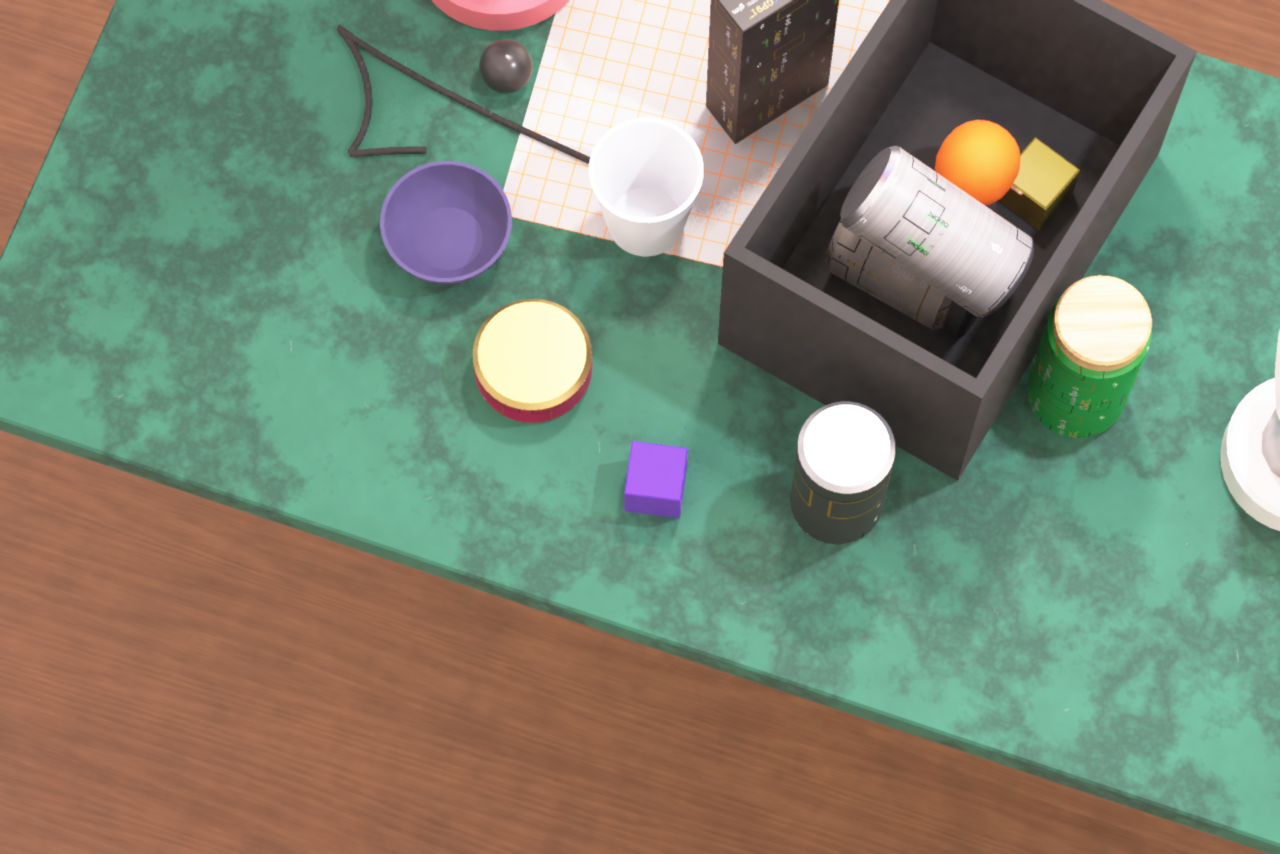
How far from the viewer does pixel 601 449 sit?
2.26 m

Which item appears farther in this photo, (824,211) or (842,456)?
(824,211)

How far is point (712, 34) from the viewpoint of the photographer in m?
2.23

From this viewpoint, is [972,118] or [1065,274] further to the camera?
[972,118]

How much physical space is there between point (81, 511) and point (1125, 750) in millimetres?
1229

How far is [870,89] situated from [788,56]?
0.06 metres

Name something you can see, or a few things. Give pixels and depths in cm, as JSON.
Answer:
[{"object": "can", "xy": [937, 231], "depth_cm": 213.4}]

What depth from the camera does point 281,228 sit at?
2319 millimetres

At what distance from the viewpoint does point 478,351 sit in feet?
7.38

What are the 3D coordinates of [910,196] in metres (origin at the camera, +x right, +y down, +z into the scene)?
(0.182, -0.155, 2.128)

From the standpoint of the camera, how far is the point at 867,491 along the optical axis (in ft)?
6.99

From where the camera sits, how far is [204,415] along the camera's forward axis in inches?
89.36

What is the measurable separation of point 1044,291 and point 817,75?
0.30m

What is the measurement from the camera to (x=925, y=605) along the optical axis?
7.290 feet

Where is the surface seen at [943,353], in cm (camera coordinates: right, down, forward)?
(21.9, -5.3, 228.2)

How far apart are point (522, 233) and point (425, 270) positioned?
78mm

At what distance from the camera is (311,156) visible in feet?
7.67
